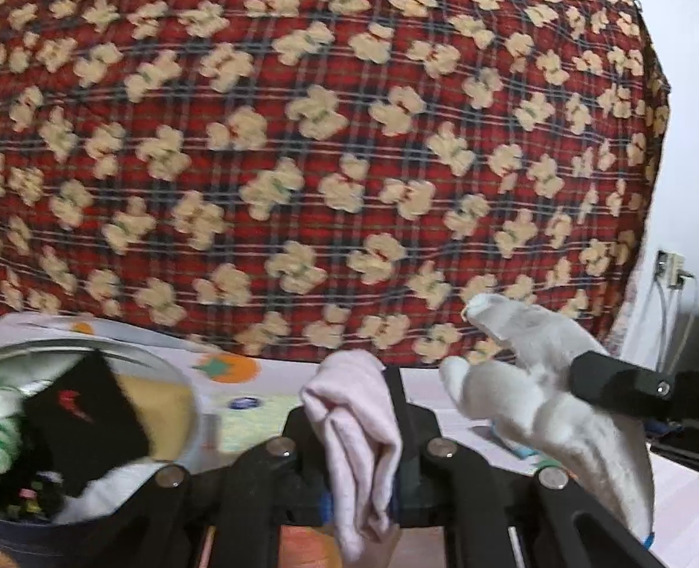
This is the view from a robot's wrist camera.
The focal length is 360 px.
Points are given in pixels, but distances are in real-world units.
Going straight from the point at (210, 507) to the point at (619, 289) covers 31.5in.
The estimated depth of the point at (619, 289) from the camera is 23.7in.
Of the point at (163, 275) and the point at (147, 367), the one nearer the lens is the point at (147, 367).
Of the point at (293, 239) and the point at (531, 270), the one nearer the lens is the point at (293, 239).
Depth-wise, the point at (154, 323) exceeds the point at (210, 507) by 16.1in.
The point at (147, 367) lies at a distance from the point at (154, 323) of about 6.9in.
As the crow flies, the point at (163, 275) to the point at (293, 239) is 7.4in.
